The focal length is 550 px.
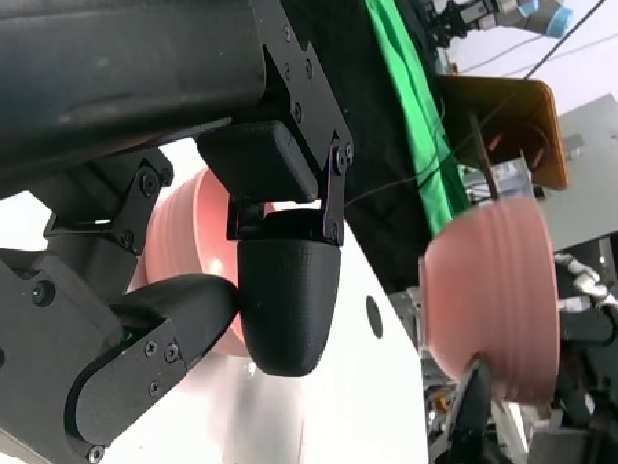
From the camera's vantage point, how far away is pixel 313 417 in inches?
18.04

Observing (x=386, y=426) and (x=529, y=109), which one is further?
(x=529, y=109)

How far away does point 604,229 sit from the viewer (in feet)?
4.782

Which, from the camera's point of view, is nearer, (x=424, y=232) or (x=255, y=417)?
(x=255, y=417)

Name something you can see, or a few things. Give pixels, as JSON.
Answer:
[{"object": "lifted bowl", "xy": [496, 304]}]

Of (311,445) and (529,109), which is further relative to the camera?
(529,109)

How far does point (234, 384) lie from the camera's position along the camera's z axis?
36.0cm

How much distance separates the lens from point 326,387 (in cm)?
50.2

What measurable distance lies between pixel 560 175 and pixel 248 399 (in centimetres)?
99.5

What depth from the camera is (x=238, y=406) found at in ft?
1.167

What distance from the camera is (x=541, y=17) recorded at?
4.505ft

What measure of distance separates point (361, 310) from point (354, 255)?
0.079m

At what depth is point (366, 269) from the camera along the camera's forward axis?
0.754 meters

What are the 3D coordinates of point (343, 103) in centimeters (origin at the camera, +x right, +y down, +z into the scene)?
(5.2, -19.8, 85.3)

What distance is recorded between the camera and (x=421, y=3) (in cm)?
128.2

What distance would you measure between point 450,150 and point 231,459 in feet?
3.011

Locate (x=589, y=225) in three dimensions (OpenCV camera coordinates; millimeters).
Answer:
(744, -18, 1491)

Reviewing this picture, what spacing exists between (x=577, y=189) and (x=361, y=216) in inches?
34.68
